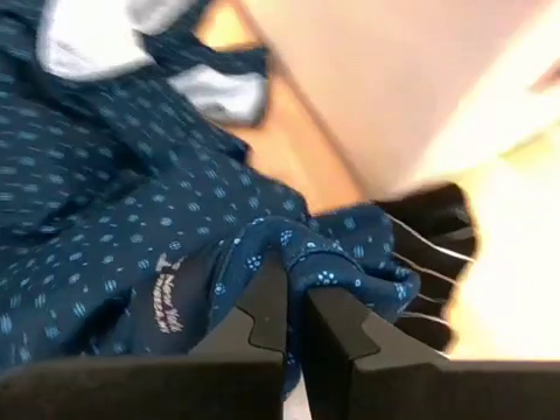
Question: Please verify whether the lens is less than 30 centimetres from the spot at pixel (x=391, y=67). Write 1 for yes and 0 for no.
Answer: 1

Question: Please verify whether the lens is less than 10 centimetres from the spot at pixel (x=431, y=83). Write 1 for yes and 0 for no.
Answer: 0

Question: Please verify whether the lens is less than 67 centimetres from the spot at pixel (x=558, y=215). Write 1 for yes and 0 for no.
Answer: 1

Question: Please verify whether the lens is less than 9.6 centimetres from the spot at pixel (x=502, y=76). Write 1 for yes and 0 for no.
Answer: 0

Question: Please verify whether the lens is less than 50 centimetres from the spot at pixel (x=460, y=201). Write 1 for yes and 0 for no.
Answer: 1

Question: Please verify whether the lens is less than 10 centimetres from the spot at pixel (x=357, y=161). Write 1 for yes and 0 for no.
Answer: 0

